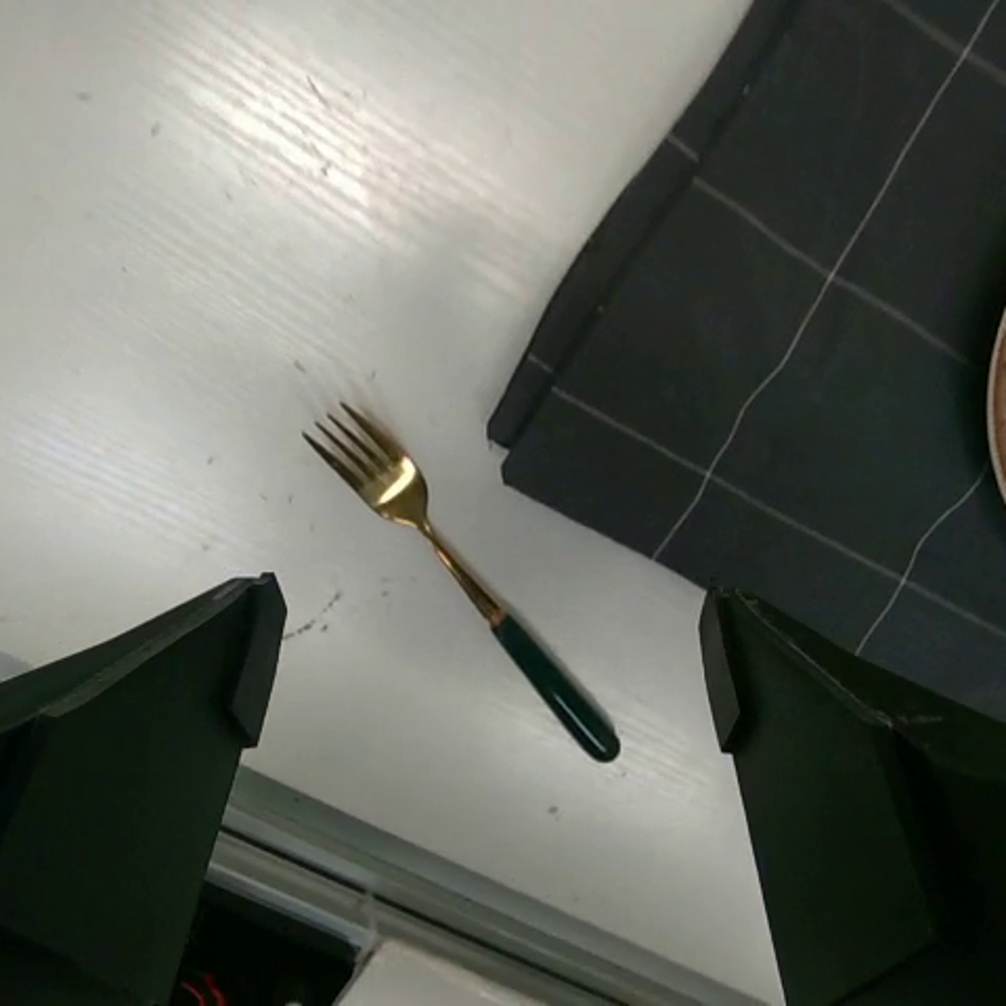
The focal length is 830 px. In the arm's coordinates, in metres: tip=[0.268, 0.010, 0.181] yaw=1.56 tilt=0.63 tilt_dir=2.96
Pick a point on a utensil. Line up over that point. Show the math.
Utensil: at (367, 460)
Spot straight below the gripper: (451, 439)
Offset right in the picture ≈ -0.032 m
Offset up in the picture ≈ -0.007 m
Picture right, in the arm's axes = (cos(yaw), sin(yaw)) = (cos(1.56), sin(1.56)) = (0.011, 1.000)
Picture up, in the arm's axes = (-sin(yaw), cos(yaw)) = (-1.000, 0.011)
Move = offset right * picture right + offset up * picture up = -0.032 * (0.011, 1.000) + (-0.007) * (-1.000, 0.011) = (0.007, -0.032) m
New position = tip + move = (0.268, 0.010) + (0.007, -0.032) = (0.275, -0.022) m
Length of the move = sqrt(0.007^2 + (-0.032)^2) = 0.033 m
Lined up before the move (within 0.02 m)? 0.033 >= 0.02, so no
